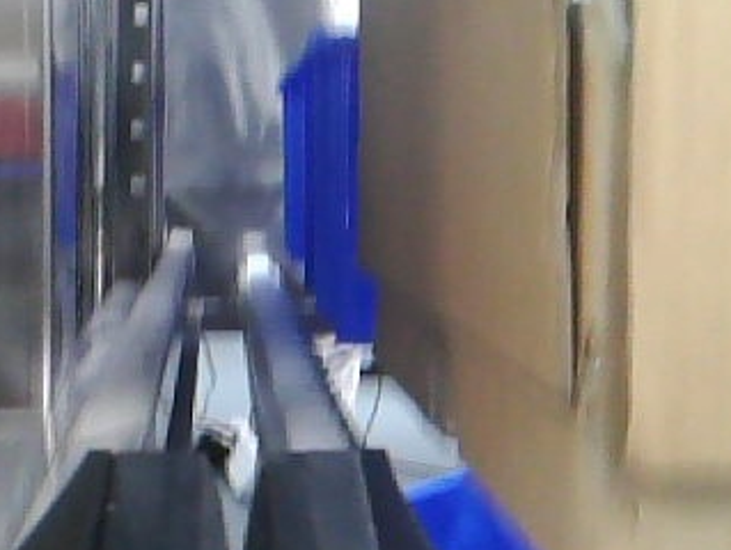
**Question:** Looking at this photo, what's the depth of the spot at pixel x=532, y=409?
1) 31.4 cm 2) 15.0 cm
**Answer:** 1

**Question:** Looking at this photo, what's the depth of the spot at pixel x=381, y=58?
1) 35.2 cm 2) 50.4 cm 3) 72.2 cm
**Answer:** 2

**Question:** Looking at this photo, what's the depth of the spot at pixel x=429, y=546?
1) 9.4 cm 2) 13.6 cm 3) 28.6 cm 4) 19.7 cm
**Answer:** 1

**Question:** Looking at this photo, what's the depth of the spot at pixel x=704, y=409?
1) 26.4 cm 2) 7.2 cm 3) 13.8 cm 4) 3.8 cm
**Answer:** 1

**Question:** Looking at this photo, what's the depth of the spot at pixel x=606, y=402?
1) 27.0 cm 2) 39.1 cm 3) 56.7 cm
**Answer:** 1

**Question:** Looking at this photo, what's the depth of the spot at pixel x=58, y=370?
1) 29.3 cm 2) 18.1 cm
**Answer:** 1

